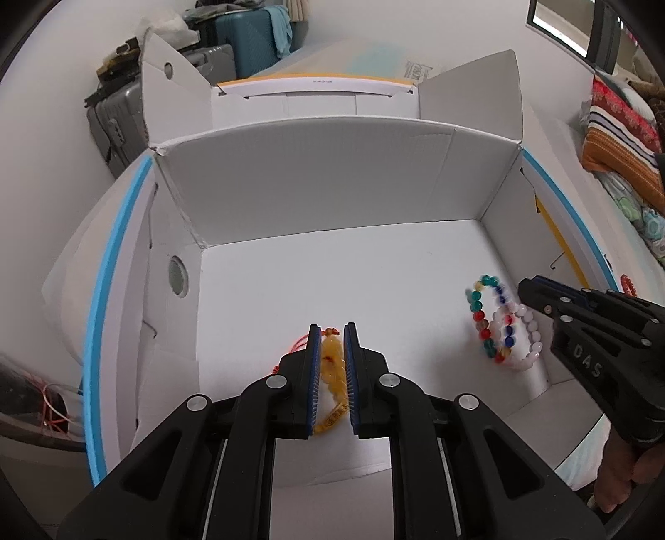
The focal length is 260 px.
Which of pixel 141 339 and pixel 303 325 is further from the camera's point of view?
pixel 303 325

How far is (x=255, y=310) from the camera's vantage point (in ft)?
0.679

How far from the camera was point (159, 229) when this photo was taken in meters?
0.149

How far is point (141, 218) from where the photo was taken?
12.2 centimetres

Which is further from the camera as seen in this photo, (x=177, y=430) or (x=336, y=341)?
(x=336, y=341)

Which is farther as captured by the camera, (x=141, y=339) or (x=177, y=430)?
(x=141, y=339)

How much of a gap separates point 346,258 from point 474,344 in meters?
0.144

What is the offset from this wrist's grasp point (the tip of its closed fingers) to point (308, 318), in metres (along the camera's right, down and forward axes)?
(-0.018, 0.002, 0.075)

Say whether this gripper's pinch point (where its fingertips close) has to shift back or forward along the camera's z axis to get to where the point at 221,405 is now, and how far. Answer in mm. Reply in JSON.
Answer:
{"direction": "back", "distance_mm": 62}

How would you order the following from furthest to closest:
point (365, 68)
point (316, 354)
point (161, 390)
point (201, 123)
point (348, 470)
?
point (365, 68) → point (201, 123) → point (348, 470) → point (161, 390) → point (316, 354)

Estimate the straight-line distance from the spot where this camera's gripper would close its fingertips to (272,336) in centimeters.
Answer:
8.2

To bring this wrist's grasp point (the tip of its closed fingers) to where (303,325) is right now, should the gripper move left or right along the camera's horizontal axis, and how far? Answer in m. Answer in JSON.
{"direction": "left", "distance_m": 0.022}

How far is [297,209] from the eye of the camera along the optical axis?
0.726ft

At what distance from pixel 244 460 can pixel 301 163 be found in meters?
0.187

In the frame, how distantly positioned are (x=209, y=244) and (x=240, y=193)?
0.072 m

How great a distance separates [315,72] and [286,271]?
2.283 ft

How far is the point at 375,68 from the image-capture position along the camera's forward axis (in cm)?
64.3

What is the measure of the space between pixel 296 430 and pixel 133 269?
0.392 ft

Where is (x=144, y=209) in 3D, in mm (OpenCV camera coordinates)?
(-117, -40, 125)

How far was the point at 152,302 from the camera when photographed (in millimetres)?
131

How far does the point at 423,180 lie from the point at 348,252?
0.328 ft

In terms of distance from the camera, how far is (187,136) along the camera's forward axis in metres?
0.142

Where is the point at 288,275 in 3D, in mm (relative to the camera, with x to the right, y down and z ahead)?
(-38, 2, 226)

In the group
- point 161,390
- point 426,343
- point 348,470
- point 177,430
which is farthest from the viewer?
point 426,343

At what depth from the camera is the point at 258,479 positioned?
0.039 metres

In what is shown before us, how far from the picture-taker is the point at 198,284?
21.2 cm

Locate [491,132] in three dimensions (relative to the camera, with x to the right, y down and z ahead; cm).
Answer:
(18.7, -16.4, 22.2)
